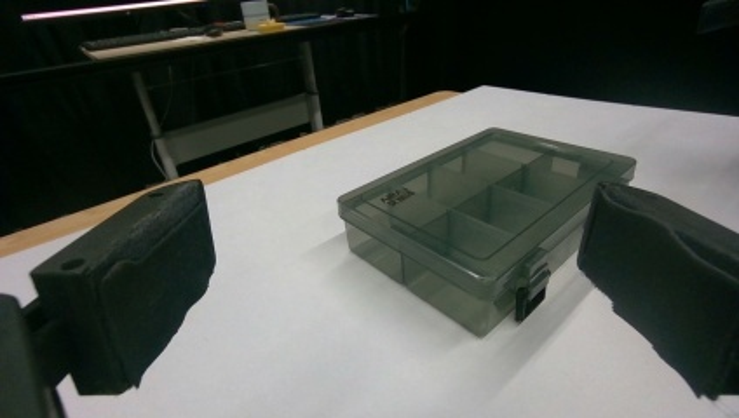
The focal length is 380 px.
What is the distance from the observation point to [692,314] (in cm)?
6.1

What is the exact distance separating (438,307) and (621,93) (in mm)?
770

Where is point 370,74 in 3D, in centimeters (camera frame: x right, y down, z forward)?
(1.6, -82.8, 232.1)

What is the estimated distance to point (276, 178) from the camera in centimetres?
42.9

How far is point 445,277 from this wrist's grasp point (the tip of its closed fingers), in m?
0.11

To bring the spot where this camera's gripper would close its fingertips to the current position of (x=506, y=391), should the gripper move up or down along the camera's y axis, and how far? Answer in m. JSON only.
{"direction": "down", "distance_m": 0.084}

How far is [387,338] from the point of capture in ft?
0.72

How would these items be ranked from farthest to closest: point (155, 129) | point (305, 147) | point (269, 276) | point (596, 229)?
point (155, 129) → point (305, 147) → point (269, 276) → point (596, 229)

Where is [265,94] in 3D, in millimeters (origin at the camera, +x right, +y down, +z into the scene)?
(-564, -628, 2083)

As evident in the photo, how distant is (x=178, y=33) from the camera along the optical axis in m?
1.28

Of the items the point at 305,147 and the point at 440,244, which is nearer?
the point at 440,244

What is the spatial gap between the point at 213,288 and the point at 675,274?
10.59 inches

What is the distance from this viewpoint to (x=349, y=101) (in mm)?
2313

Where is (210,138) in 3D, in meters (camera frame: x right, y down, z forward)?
(-0.706, -0.313, 1.684)

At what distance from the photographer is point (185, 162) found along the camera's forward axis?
1784 millimetres

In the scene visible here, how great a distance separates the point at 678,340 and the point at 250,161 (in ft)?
1.71

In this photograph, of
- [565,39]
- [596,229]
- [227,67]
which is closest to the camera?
[596,229]

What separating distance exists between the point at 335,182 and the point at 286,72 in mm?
1898

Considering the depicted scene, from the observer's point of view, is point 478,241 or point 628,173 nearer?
point 478,241

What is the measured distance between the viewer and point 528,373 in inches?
7.57

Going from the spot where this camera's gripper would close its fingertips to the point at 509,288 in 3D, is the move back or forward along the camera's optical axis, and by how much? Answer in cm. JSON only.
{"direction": "forward", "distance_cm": 9.1}

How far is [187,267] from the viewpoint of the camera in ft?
0.25

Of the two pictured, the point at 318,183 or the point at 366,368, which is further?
the point at 318,183

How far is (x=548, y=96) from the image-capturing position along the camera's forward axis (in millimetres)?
633

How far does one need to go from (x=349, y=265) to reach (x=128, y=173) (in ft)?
6.39

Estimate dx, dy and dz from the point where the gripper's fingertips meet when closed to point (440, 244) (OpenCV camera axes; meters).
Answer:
(0.032, 0.015, 0.110)

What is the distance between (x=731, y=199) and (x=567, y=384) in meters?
0.26
